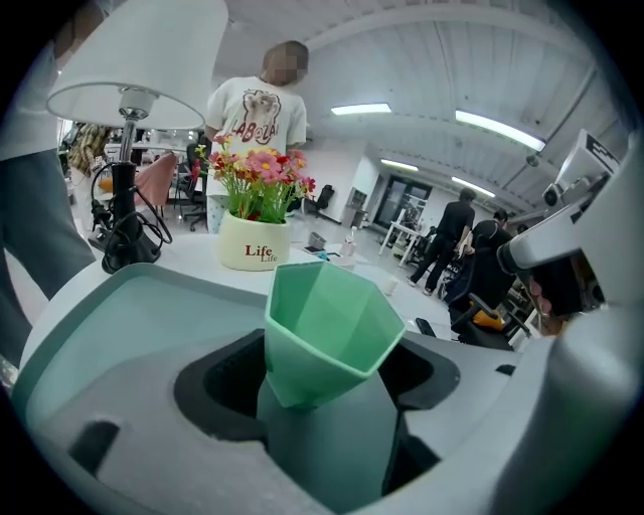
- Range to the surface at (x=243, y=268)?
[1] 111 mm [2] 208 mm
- [2] 208 mm
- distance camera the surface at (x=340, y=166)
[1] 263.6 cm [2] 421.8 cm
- [2] 421.8 cm
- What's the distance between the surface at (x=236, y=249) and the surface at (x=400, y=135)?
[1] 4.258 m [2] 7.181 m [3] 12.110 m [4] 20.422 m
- [1] 4.258 m
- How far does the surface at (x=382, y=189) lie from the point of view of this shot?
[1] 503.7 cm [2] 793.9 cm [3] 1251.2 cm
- [1] 503.7 cm
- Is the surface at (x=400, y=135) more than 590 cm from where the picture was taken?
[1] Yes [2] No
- [2] No
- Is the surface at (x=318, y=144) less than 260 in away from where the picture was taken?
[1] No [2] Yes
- [2] Yes
